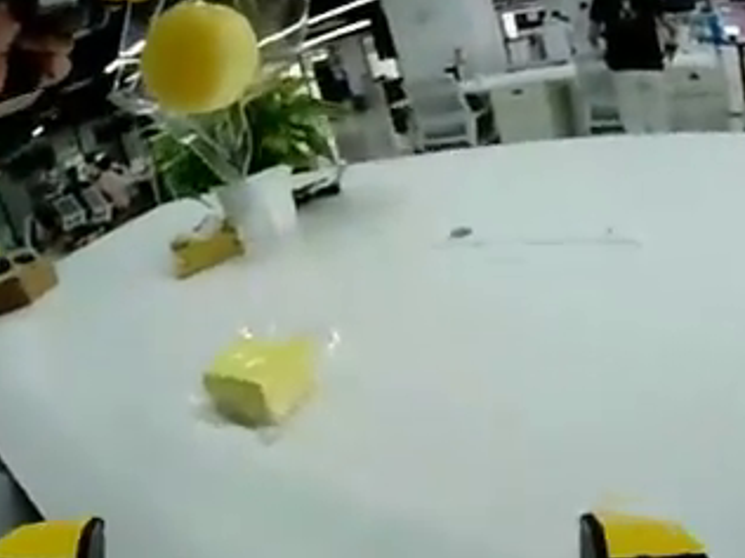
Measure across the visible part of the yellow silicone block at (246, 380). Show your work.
Actual size ≈ 10.0 cm
Edge pixels: (203, 379), (314, 383)
Apparent size = sqrt((314 - 203)^2 + (383 - 379)^2) = 111 px
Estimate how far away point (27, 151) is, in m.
4.854
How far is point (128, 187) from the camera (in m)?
5.161
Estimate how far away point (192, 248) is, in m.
0.877
